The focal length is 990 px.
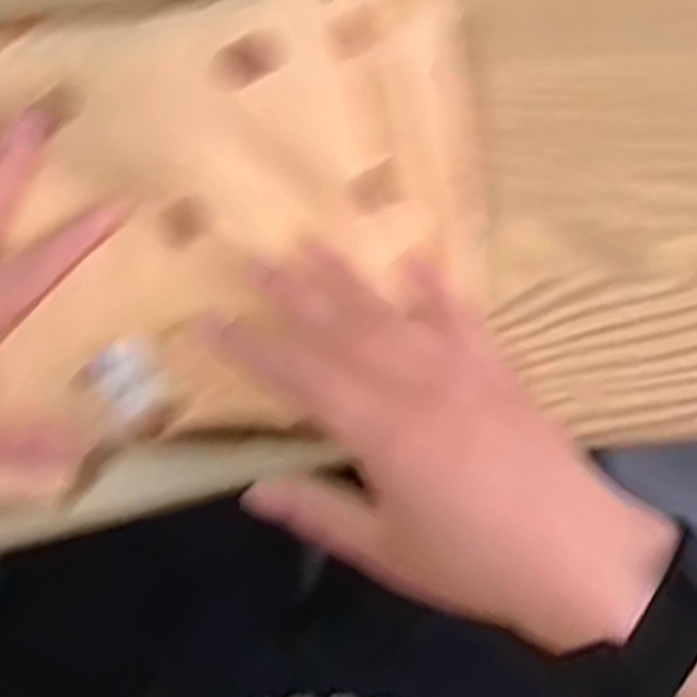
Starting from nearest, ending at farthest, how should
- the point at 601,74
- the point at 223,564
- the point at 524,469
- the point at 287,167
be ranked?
the point at 524,469, the point at 287,167, the point at 601,74, the point at 223,564

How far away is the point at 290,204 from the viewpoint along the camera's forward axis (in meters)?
0.387

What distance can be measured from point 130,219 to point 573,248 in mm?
182

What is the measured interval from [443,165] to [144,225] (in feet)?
0.402

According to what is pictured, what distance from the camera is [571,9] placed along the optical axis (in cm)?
42.8

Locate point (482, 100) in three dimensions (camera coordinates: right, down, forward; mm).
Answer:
(58, -107, 415)

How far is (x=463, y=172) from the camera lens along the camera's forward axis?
0.395 meters

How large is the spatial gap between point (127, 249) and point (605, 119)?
0.211m

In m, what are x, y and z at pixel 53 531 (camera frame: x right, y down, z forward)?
(-0.115, 0.069, 0.419)

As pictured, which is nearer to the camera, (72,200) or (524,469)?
(524,469)

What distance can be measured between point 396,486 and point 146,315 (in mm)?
130

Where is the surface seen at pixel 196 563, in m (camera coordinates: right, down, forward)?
(-0.087, 0.122, 0.619)

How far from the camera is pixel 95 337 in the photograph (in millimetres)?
401

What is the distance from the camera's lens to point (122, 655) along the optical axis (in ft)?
1.991

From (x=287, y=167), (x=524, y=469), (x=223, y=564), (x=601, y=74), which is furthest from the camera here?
(x=223, y=564)

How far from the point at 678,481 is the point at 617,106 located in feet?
2.348

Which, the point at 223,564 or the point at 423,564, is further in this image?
the point at 223,564

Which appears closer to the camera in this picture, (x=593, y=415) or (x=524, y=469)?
(x=524, y=469)

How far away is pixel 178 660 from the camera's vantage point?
615mm

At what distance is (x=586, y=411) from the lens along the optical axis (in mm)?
394

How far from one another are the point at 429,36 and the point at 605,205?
0.104 meters

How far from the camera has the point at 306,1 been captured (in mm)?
382

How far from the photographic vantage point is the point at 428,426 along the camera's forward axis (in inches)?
13.08
